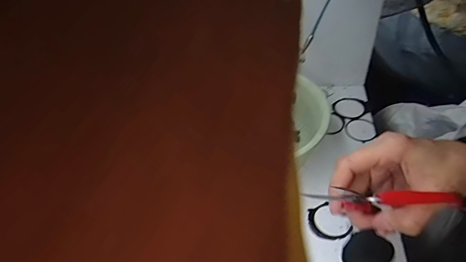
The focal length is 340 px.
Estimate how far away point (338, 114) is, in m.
0.517
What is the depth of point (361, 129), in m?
0.483
